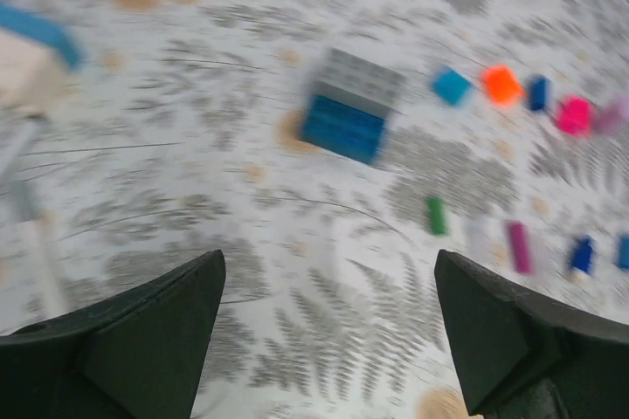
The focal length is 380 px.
(1) If we only count the gripper's forward direction, how far is the blue-and-grey block @ [355, 82] from the fingertips? Tell me briefly.
Solution: Looks like 169 mm.
(2) I need to center on the blue-and-grey block @ [355, 82]. Shift left or right? Tell me briefly.
Solution: The answer is right.
